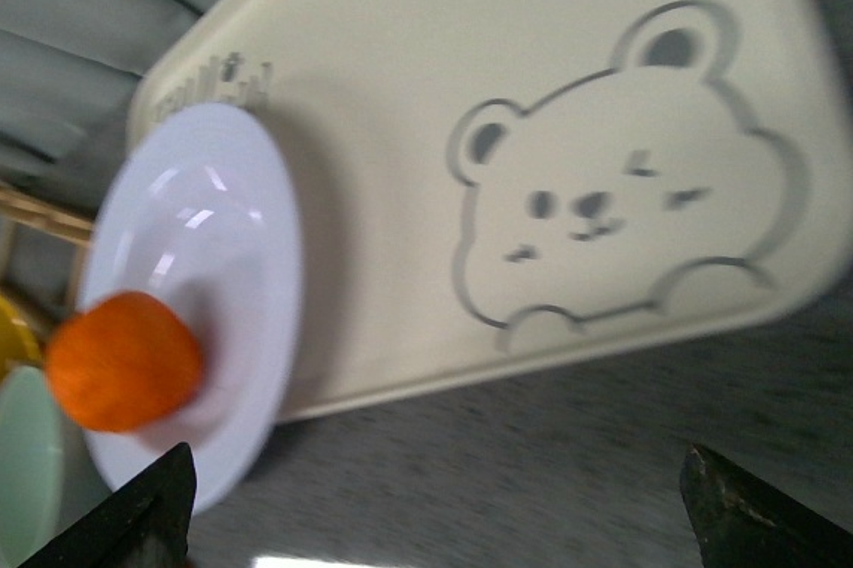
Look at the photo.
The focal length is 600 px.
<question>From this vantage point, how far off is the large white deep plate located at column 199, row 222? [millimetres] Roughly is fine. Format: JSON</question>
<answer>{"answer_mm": 363}</answer>
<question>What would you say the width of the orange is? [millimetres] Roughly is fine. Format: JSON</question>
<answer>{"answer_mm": 73}</answer>
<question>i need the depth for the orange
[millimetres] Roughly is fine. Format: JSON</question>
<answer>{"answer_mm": 289}</answer>
